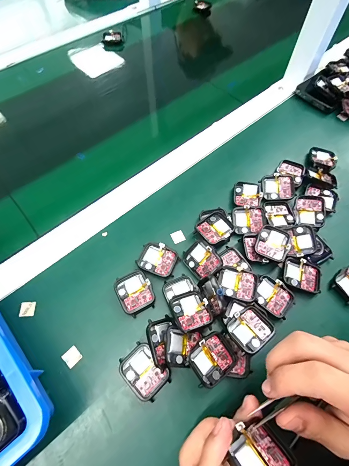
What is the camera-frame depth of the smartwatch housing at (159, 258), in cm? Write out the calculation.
Edge pixels: (140, 253), (174, 267)
True span parallel to the image plane ≈ 4.4 cm
Span in the image = √((174 − 140)² + (267 − 253)²) = 37 px
Focal length ≈ 250 px
Distance = focal length × true span / span in the image = 250 × 4.4 / 37 = 29.7 cm
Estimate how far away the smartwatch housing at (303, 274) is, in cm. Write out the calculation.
Edge pixels: (282, 276), (321, 276)
True span parallel to the image plane ≈ 4.6 cm
Span in the image = 321 − 282 = 39 px
Distance = focal length × true span / span in the image = 250 × 4.6 / 39 = 29.5 cm
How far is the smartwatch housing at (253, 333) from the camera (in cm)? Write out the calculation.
Edge pixels: (234, 313), (265, 345)
True span parallel to the image plane ≈ 4.5 cm
Span in the image = √((265 − 234)² + (345 − 313)²) = 45 px
Distance = focal length × true span / span in the image = 250 × 4.5 / 45 = 25.0 cm
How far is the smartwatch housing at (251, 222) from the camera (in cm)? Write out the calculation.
Edge pixels: (232, 221), (266, 221)
True span parallel to the image plane ≈ 4.4 cm
Span in the image = 266 − 232 = 34 px
Distance = focal length × true span / span in the image = 250 × 4.4 / 34 = 32.4 cm
